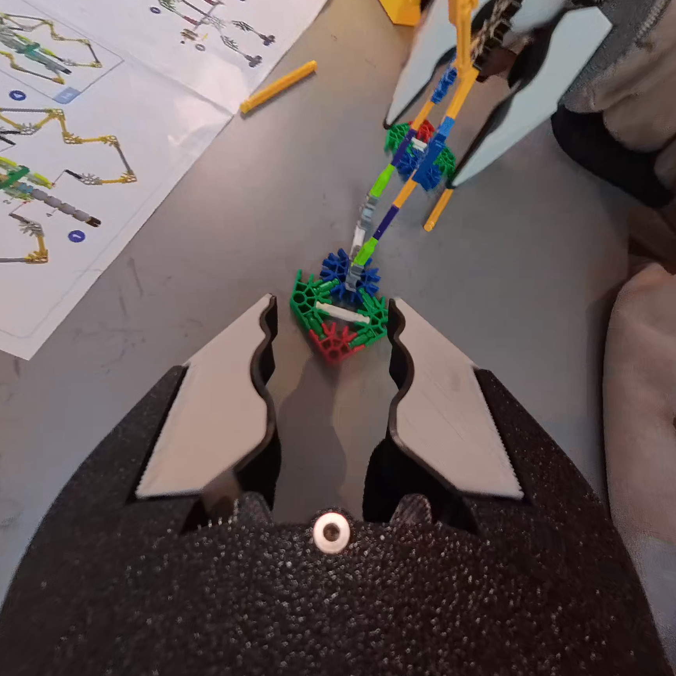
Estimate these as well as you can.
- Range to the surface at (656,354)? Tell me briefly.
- The depth of the surface at (656,354) is 22.1 cm.
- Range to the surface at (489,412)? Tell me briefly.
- The depth of the surface at (489,412) is 8.0 cm.
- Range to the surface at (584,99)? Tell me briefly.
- The depth of the surface at (584,99) is 28.5 cm.
